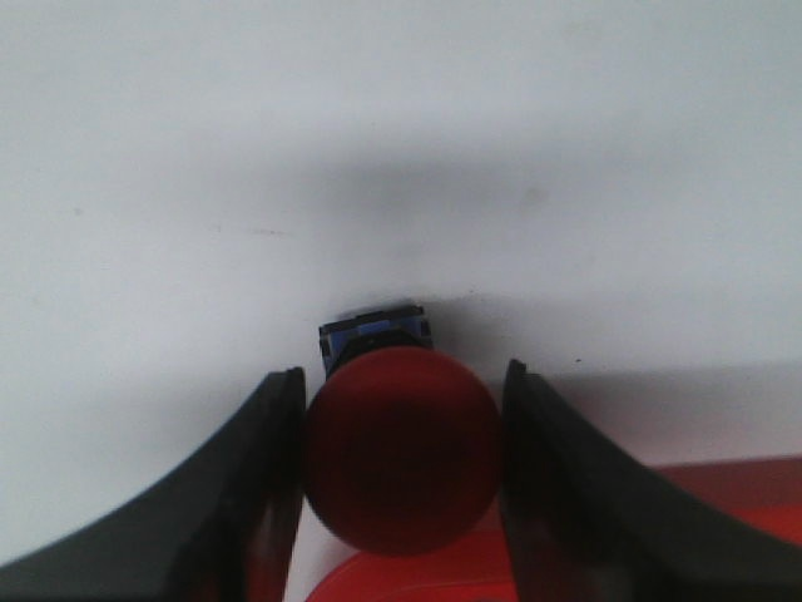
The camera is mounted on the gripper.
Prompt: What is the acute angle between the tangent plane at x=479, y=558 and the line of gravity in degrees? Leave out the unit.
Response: 84

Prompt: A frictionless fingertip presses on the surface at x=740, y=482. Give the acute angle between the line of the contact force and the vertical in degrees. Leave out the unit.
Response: 72

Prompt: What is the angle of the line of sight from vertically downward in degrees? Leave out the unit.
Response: 5

